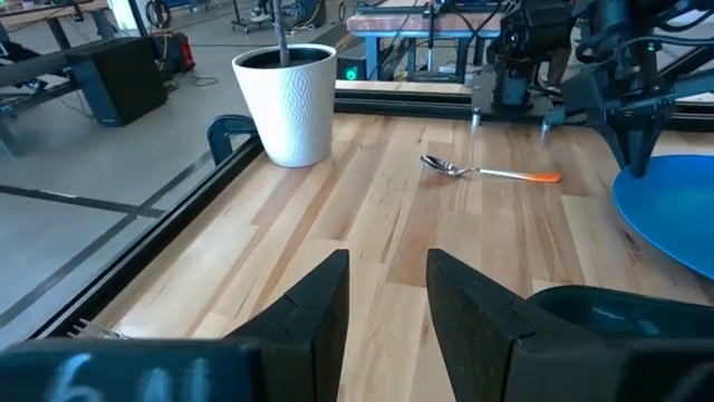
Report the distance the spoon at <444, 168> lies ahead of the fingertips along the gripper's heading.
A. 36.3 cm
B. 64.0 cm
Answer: A.
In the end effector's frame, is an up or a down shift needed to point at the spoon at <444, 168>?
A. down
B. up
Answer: A.
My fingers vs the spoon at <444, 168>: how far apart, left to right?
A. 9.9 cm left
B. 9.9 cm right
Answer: B.
